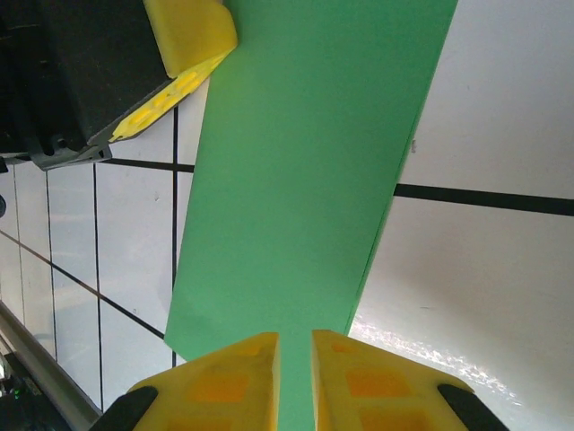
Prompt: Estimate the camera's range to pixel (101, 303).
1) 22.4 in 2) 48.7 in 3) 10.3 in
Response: 3) 10.3 in

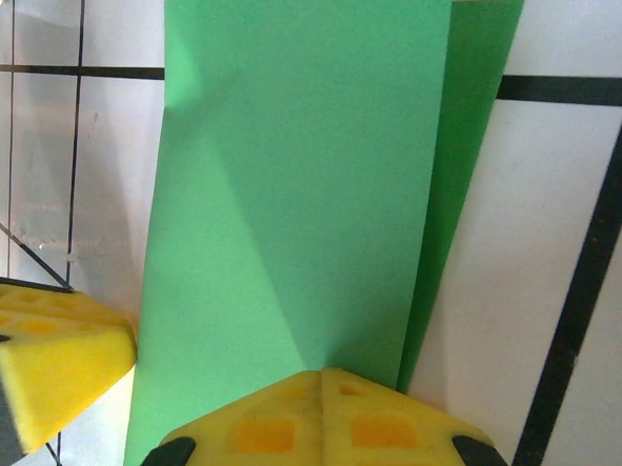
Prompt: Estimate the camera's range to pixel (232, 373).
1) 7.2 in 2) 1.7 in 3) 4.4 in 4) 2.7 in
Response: 3) 4.4 in

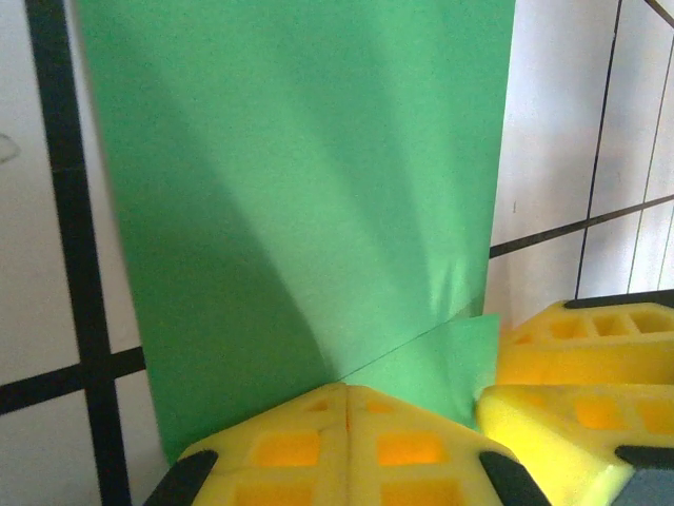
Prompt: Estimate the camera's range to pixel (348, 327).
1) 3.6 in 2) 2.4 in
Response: 1) 3.6 in

